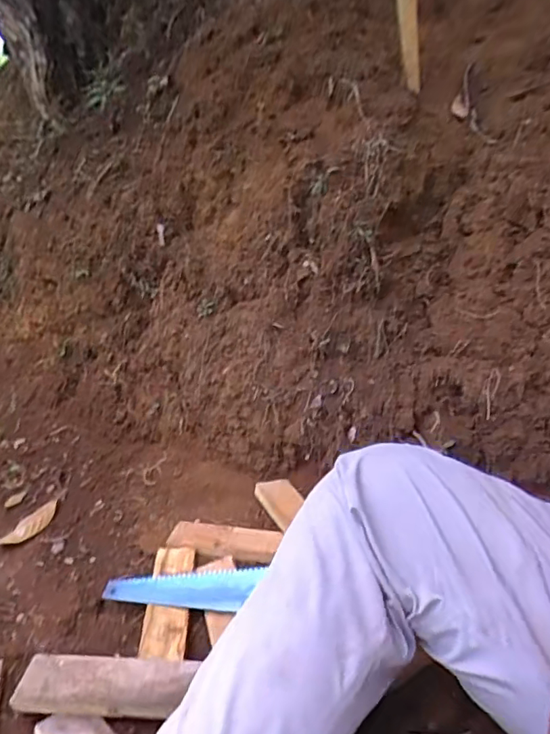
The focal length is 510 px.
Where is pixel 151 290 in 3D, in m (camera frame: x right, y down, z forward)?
(-0.286, -0.177, 1.190)

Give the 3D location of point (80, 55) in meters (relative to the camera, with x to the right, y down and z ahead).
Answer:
(-0.764, -1.225, 1.995)

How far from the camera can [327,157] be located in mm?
1017

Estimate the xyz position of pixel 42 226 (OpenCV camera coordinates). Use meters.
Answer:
(-0.614, -0.372, 1.352)

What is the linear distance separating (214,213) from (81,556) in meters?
0.767

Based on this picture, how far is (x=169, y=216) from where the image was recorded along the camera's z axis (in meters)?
1.205

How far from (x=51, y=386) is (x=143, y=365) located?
0.288 metres

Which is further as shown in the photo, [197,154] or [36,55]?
[36,55]

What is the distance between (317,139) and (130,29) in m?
1.105

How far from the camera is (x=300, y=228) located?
1040 mm

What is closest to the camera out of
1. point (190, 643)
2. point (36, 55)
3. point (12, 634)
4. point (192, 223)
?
point (190, 643)

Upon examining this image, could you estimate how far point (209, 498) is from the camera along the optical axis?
3.170 ft

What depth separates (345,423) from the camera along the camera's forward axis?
0.945 metres

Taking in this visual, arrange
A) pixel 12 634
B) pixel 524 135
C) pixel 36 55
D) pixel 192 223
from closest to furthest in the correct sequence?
pixel 12 634, pixel 524 135, pixel 192 223, pixel 36 55

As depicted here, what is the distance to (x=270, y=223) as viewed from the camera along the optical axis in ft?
3.484

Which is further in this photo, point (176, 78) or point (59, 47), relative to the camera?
point (59, 47)

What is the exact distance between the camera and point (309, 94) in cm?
119.7

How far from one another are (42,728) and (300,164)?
100.6 centimetres

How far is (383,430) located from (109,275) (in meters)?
0.741

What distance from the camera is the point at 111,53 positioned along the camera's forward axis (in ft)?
6.106

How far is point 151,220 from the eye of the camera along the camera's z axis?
1.243m

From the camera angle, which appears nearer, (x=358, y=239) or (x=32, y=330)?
(x=358, y=239)

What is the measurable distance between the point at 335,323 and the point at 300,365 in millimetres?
106
